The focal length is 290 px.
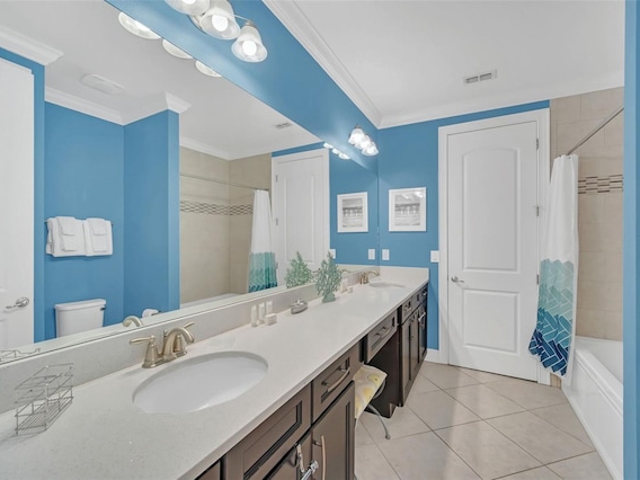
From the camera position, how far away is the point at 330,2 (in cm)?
161

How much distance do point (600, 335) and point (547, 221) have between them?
100 cm

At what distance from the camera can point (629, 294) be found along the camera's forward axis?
956 mm

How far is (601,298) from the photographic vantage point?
2.38 m

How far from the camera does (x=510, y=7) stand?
1661mm

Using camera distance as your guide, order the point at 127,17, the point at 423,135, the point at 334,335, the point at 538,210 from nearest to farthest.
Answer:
the point at 127,17 < the point at 334,335 < the point at 538,210 < the point at 423,135

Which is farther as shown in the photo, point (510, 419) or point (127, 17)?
point (510, 419)

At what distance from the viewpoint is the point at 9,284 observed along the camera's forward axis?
711mm

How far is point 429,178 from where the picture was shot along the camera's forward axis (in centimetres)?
297

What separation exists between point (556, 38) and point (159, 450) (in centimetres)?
289

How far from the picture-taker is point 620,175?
2.29m

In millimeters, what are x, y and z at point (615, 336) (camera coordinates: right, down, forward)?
(2339, 762, 2318)

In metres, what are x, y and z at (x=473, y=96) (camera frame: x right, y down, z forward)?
(1.41, -1.32, 2.68)

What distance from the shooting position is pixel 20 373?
75 centimetres

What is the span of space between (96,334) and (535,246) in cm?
308

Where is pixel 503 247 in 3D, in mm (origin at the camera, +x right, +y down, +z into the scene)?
(1669, 66, 2668)

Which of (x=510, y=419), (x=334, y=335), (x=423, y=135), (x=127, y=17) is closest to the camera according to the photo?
(x=127, y=17)

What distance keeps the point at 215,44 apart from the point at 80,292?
1141 millimetres

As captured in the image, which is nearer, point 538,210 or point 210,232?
point 210,232

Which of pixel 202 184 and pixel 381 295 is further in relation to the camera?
pixel 381 295

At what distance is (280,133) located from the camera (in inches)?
69.1

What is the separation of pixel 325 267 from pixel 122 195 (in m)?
1.39

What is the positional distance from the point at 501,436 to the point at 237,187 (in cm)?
221
